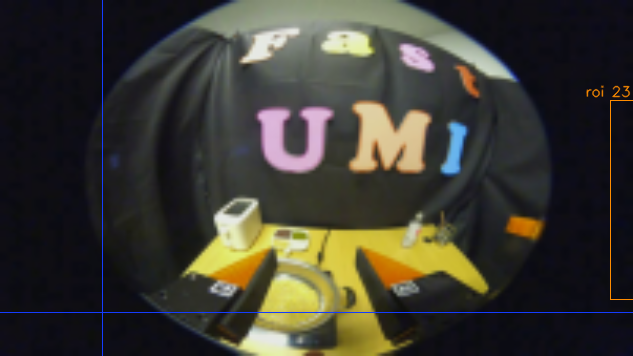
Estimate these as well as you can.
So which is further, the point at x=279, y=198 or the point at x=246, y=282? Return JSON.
{"answer": "point at x=279, y=198"}
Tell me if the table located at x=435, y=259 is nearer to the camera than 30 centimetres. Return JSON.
{"answer": false}
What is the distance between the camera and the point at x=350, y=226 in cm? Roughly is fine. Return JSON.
{"answer_cm": 72}
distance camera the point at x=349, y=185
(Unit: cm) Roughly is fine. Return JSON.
{"answer_cm": 64}
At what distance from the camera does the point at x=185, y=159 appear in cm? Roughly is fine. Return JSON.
{"answer_cm": 56}
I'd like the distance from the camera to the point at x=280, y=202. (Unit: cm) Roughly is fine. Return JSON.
{"answer_cm": 70}
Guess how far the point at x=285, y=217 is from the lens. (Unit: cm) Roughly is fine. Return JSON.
{"answer_cm": 72}
